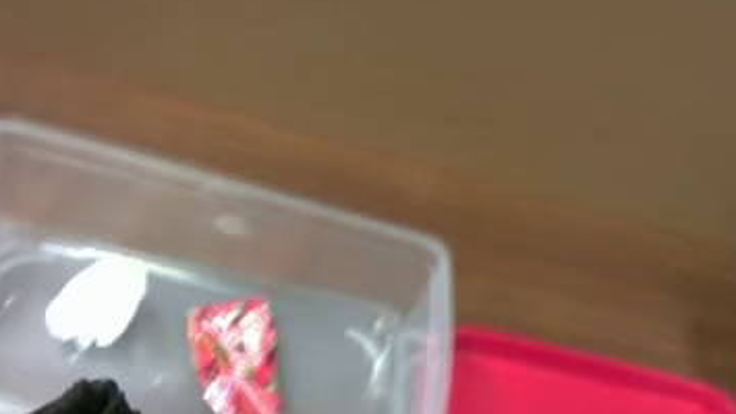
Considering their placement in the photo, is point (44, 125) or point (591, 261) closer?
point (44, 125)

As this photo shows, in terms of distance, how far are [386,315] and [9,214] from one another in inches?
10.74

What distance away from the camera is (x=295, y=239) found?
488 mm

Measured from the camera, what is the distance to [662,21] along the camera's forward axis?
56.4cm

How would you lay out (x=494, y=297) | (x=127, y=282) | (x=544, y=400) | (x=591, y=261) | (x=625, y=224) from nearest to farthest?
(x=127, y=282)
(x=544, y=400)
(x=494, y=297)
(x=591, y=261)
(x=625, y=224)

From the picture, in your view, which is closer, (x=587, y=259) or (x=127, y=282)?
(x=127, y=282)

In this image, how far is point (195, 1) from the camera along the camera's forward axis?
1.986 feet

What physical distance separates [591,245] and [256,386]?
38.8cm

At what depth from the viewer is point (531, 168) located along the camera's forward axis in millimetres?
693

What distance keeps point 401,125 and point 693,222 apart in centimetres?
35.1

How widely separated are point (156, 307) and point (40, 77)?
0.946ft

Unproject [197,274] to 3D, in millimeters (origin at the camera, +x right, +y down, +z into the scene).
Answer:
(-123, 49, 524)

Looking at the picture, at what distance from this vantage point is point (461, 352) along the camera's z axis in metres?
0.537

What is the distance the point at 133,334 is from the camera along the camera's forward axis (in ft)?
1.584

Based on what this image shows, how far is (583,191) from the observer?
70.5 centimetres

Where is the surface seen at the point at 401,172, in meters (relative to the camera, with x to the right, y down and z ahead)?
(0.036, -0.035, 0.690)

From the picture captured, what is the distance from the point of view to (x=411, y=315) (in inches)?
19.53

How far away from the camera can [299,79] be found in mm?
648

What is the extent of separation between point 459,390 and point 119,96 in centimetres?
41.7

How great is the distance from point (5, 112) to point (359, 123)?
305mm

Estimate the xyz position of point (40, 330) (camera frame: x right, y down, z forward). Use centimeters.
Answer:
(-20.9, 7.9, 47.1)

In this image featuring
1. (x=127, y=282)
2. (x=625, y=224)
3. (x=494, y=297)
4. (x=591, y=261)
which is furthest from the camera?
(x=625, y=224)

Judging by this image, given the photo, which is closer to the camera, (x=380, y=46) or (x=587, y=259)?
(x=380, y=46)
